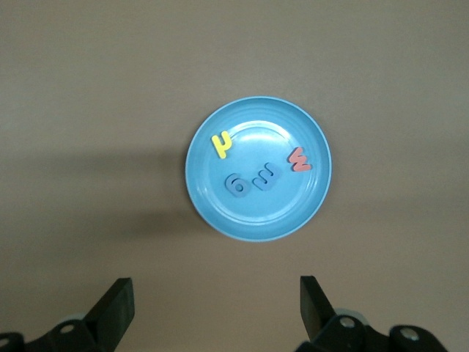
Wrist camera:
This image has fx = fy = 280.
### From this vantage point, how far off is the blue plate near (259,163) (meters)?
0.401

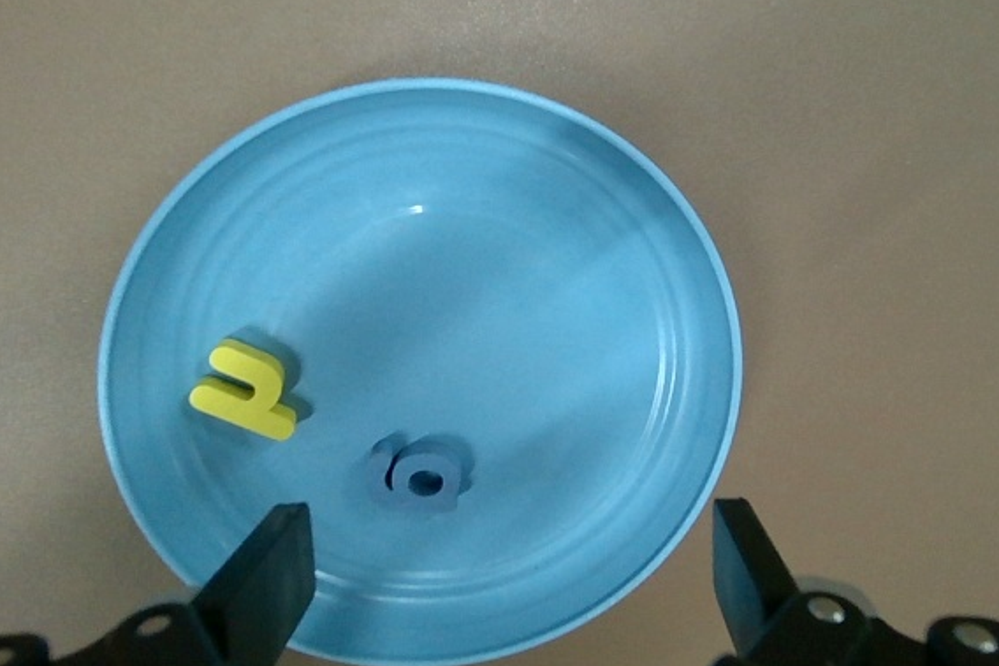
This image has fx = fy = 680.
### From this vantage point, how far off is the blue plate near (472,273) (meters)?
0.227

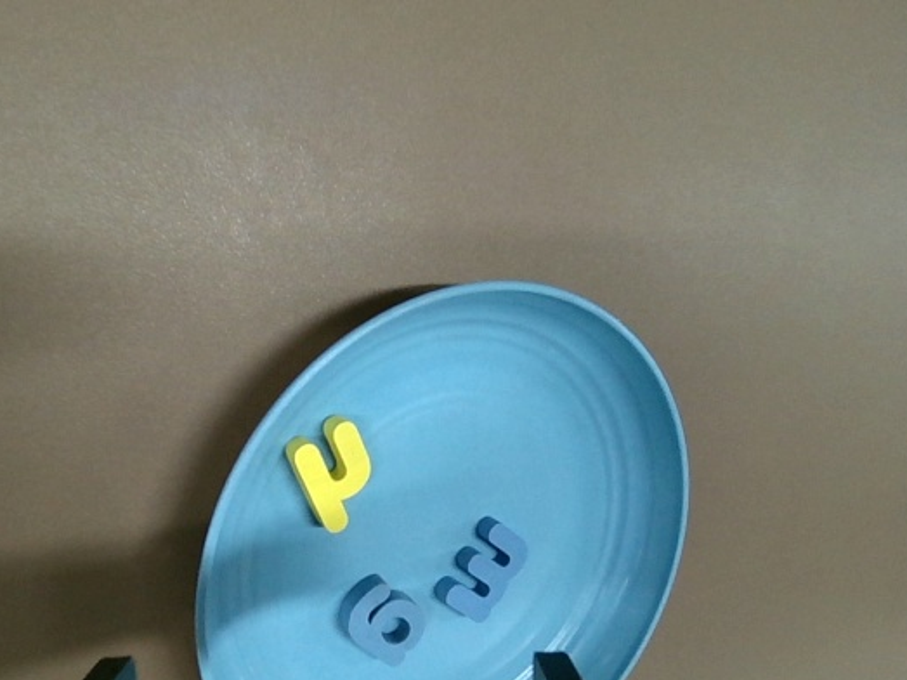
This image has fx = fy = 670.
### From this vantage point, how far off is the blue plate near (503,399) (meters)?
0.247

